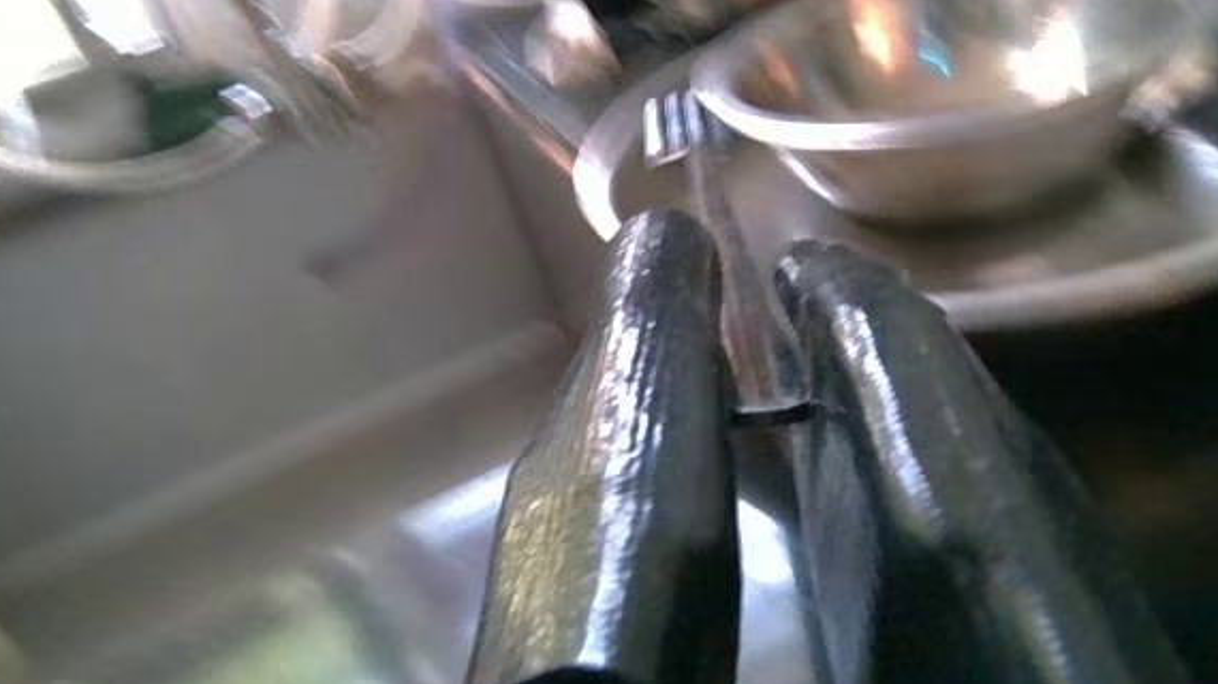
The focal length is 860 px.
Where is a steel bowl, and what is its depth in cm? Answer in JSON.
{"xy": [964, 75], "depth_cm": 24.4}
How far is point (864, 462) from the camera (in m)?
0.065
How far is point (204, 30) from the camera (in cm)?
55.7
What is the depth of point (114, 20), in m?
0.515
